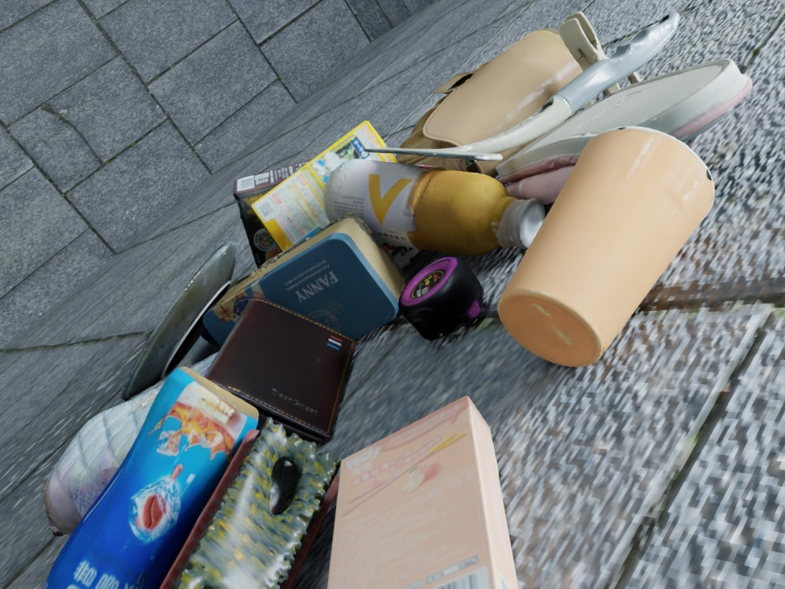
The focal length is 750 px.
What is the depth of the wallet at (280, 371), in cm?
55.8
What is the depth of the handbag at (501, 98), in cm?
73.6
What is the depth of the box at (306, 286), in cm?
63.7
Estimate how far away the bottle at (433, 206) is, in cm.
60.8
